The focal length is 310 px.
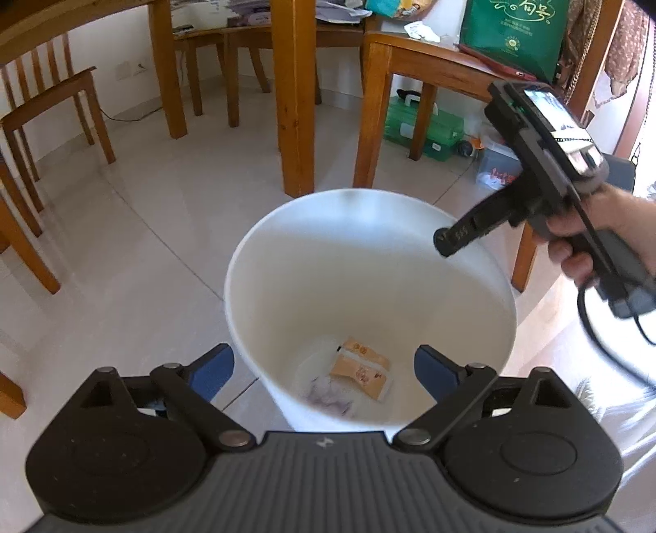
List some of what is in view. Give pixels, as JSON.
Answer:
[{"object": "crumpled pale purple paper", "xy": [328, 396]}, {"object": "green plastic box", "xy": [447, 128]}, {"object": "orange snack wrapper", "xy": [361, 371]}, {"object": "tall white bin", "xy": [369, 263]}]

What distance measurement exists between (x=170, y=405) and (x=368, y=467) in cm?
5.7

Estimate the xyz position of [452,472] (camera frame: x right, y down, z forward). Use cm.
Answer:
(2.4, 3.9, 4.7)

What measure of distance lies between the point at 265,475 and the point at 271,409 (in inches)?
15.57

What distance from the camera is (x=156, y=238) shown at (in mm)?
595

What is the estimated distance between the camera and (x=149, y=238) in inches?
23.26

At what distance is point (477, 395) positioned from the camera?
0.075 metres

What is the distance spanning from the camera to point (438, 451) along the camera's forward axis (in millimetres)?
58

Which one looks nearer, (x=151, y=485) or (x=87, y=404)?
(x=151, y=485)

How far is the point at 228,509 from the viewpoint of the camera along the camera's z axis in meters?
0.038

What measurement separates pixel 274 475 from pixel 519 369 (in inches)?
21.51

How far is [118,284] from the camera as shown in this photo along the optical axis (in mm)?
498

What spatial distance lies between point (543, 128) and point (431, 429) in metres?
0.162

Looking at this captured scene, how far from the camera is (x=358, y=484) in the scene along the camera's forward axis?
0.047 m

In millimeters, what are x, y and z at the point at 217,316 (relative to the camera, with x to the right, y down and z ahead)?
(-196, 72, 499)

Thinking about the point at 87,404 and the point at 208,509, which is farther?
the point at 87,404

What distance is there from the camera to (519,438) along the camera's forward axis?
0.052 m
